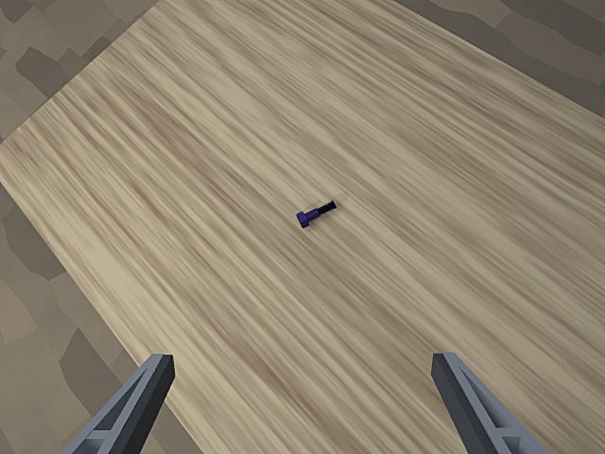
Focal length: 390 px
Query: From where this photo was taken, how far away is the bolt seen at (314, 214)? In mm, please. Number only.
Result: 315
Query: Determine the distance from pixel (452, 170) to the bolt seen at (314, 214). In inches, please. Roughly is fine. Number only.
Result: 5
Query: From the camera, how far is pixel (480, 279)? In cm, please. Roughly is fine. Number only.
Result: 29
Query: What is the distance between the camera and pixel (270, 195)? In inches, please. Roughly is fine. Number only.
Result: 13
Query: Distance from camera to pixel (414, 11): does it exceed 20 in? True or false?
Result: false
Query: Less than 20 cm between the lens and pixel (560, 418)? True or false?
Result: false
